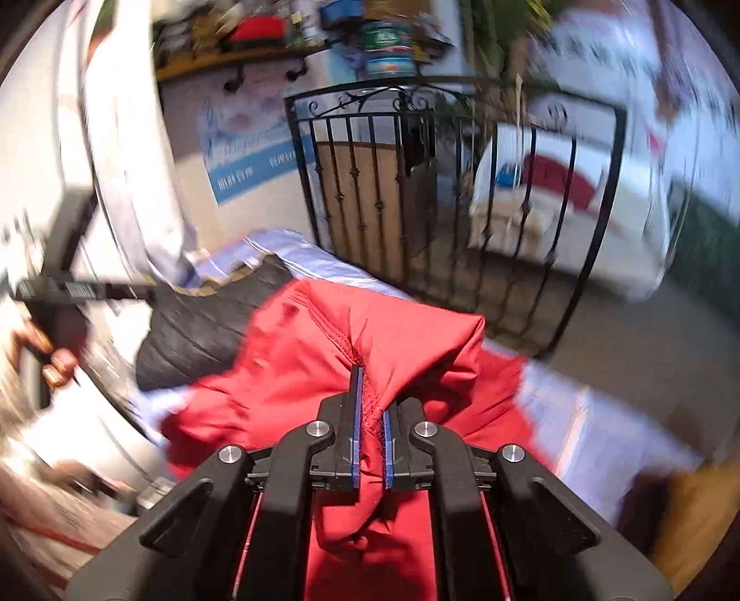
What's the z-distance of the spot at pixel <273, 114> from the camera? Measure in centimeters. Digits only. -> 100.9
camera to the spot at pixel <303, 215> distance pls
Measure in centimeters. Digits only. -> 139.3
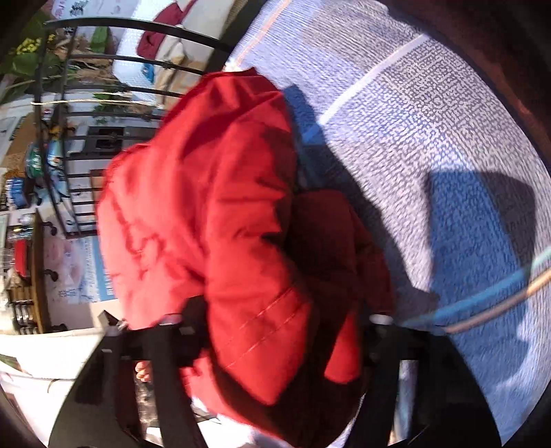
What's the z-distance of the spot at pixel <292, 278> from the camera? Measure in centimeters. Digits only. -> 7.6
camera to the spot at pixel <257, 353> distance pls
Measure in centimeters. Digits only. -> 6.6
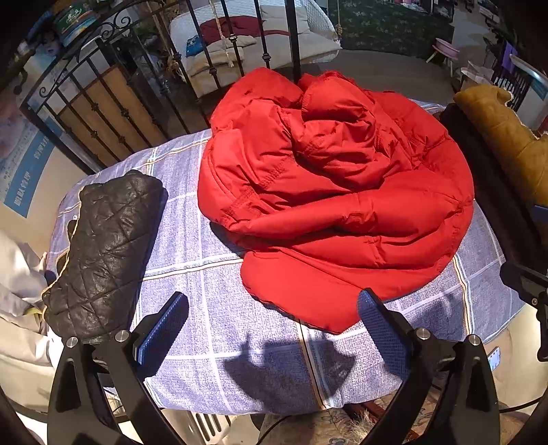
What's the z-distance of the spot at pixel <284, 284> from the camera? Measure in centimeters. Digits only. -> 26.0
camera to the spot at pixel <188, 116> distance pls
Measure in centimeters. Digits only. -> 132.0
